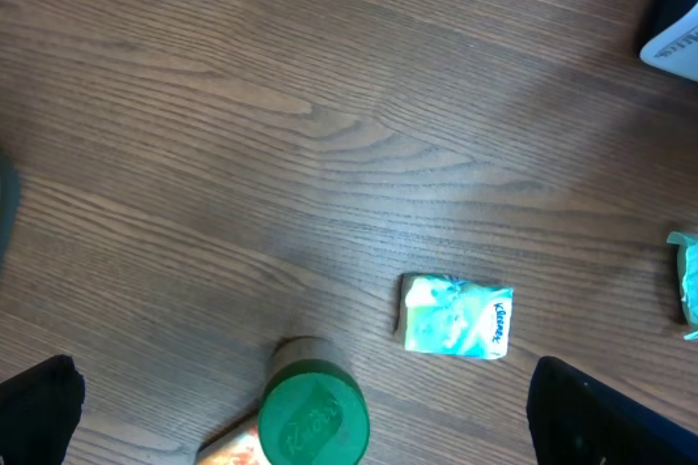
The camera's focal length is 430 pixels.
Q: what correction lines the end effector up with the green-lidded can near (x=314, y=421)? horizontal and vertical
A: Right: 16 mm; down: 129 mm.
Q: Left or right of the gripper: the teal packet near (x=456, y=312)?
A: Right.
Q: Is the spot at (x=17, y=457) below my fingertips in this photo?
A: Yes.
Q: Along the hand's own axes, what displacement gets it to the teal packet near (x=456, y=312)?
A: Right: 118 mm; down: 108 mm; forward: 169 mm.
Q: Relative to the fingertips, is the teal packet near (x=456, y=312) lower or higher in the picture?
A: Higher.
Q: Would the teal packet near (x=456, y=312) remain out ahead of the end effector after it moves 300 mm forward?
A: No.
